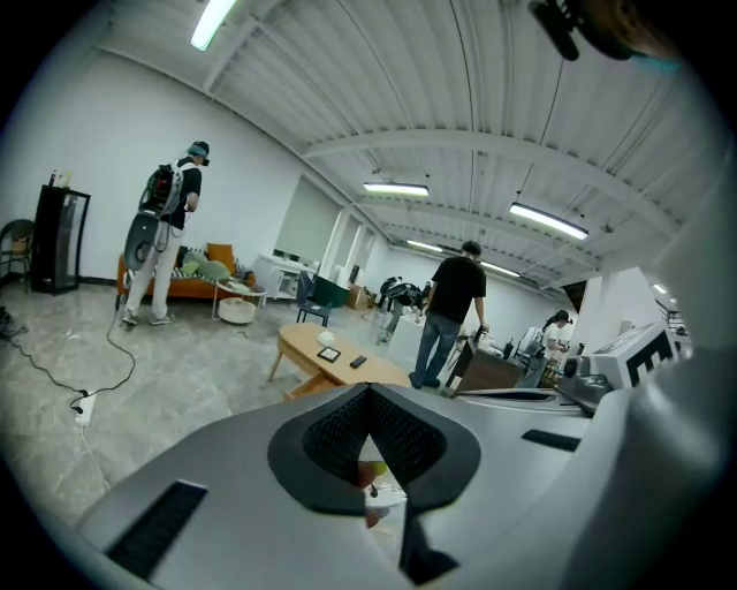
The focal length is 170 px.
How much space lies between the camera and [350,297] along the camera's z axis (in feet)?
16.36

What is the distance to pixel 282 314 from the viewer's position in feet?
8.74

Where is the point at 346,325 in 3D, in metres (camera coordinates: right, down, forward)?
(-0.397, 0.548, 3.289)

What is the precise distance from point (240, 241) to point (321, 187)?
2.08m

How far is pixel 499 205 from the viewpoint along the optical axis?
230.3cm

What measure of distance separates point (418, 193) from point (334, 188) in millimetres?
2163

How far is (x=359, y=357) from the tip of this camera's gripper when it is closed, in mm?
1107

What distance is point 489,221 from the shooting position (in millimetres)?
2722

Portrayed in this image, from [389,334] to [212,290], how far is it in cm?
288.9

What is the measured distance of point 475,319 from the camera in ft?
15.26

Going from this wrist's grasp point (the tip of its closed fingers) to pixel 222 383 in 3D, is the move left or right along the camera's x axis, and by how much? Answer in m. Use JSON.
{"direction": "left", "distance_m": 1.011}

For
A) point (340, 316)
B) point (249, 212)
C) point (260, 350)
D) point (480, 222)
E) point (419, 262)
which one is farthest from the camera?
point (419, 262)

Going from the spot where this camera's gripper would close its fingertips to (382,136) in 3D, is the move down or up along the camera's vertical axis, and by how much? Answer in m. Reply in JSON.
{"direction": "up", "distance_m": 2.110}

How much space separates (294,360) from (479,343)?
1.49 metres

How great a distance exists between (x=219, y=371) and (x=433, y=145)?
9.721 feet

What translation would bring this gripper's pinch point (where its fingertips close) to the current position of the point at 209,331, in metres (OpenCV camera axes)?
(-1.602, 0.294, 1.278)

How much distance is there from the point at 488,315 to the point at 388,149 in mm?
4987

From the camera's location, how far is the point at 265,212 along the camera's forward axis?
259.1 centimetres

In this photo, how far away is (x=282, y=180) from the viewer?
258.7 centimetres

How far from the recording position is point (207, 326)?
4.735ft

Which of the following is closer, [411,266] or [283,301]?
[283,301]

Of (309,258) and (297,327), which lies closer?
(297,327)

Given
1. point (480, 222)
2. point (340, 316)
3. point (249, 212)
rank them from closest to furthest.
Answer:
point (249, 212), point (480, 222), point (340, 316)

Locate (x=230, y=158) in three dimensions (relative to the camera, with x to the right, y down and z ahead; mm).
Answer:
(-1960, -2004, 1720)

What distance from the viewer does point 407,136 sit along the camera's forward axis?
1600mm

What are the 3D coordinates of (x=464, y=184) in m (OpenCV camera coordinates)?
(1.542, -1.769, 2.254)

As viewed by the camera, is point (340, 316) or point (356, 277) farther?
point (356, 277)
